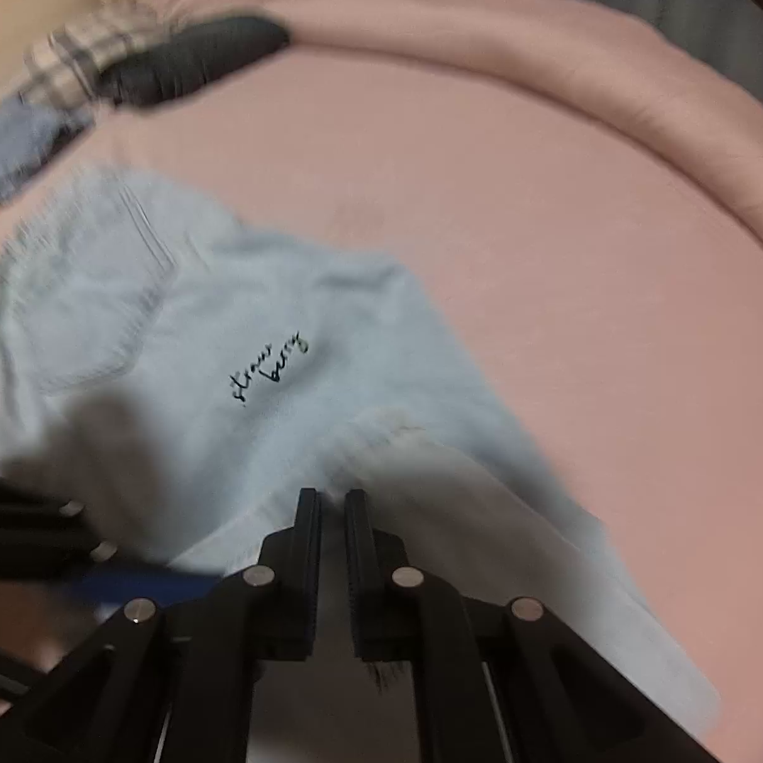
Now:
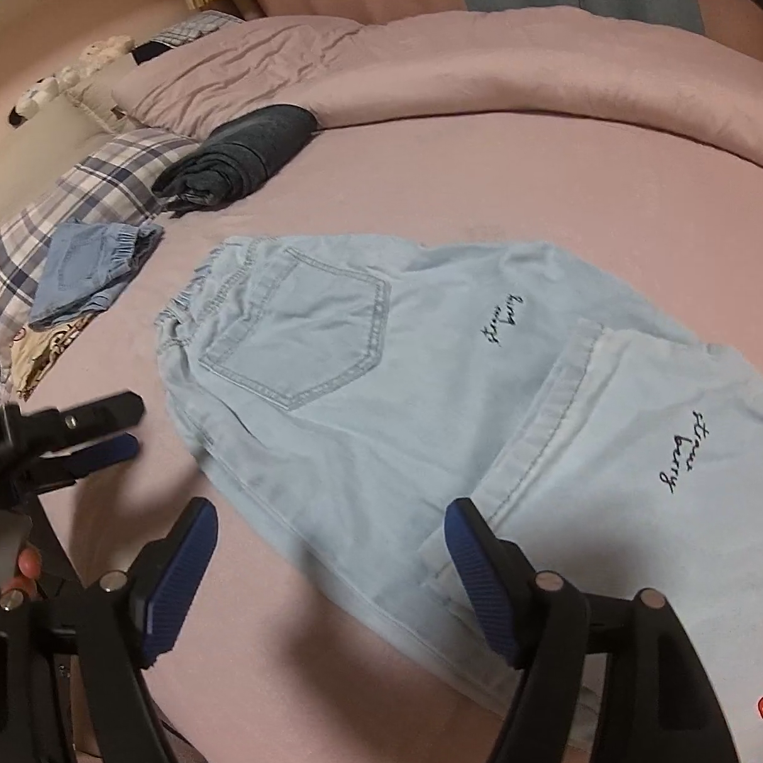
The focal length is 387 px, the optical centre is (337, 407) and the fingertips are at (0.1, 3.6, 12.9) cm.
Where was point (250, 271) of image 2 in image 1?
[82, 215]
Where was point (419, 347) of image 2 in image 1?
[171, 365]
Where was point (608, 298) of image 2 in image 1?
[439, 377]
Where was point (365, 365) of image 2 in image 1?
[115, 368]
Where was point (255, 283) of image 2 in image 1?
[81, 231]
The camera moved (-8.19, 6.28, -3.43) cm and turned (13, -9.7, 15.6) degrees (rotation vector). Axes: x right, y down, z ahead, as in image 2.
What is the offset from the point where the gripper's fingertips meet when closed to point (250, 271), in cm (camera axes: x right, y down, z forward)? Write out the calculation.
Match in image 1: (82, 215)
Lens distortion: too large to triangulate
Estimated depth: about 26.8 cm
Right of the camera: about -6.5 cm
Down from the camera: about -10.0 cm
From the fingertips = (right, down, depth) - fingertips = (-6.5, -10.0, 26.8) - (0.1, 3.6, 12.9) = (-6.6, -13.6, 13.9) cm
Between the fingers? no
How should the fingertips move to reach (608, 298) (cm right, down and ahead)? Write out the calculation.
Match in image 1: (439, 377)
Lens distortion: too large to triangulate
Estimated depth: about 15.4 cm
Right of the camera: about 13.7 cm
Down from the camera: about -5.5 cm
From the fingertips = (right, down, depth) - fingertips = (13.7, -5.5, 15.4) - (0.1, 3.6, 12.9) = (13.6, -9.1, 2.5) cm
Between the fingers? no
